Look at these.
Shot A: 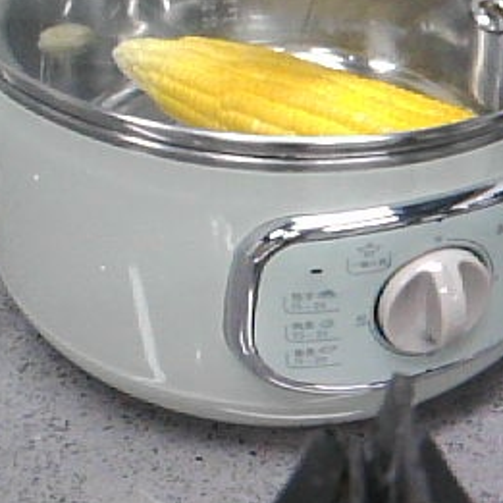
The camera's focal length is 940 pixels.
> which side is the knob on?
right
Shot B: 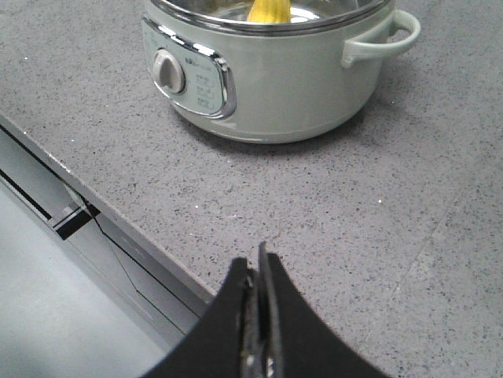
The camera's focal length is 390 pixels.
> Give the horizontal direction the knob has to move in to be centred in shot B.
right
